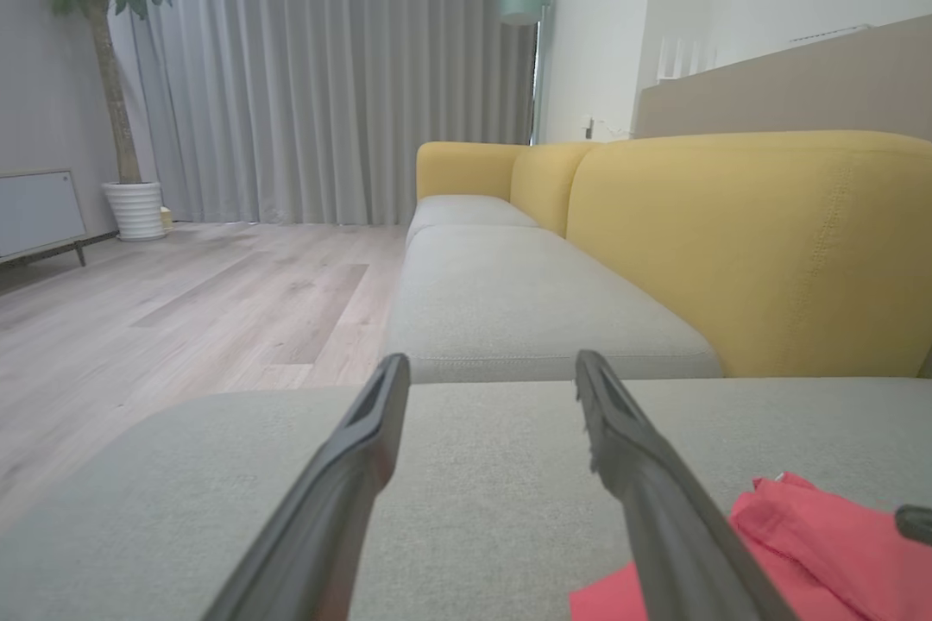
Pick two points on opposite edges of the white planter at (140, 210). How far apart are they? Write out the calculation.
Real span ≈ 28.4 cm
Edge pixels: (113, 213), (159, 208)
Span in pixels = √((159 − 113)² + (213 − 208)²) = 46 px
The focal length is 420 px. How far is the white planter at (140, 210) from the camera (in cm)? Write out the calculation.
Distance from the camera = focal length × real span ÷ span in pixels = 420 × 28.4 ÷ 46 = 259.3 cm
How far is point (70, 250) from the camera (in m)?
2.403
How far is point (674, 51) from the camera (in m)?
1.648
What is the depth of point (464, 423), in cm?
39.8
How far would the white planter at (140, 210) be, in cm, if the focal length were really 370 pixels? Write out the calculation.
Distance from the camera = focal length × real span ÷ span in pixels = 370 × 28.4 ÷ 46 = 228.4 cm
